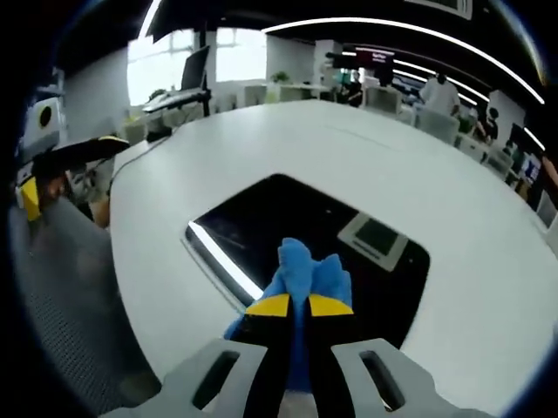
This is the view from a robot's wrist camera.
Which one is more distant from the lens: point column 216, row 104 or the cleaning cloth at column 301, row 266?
point column 216, row 104
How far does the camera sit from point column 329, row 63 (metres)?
3.338 metres
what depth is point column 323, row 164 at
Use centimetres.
30.0 centimetres
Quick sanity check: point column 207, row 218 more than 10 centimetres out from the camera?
yes
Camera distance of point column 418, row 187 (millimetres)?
265 millimetres
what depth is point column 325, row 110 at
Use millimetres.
730 millimetres
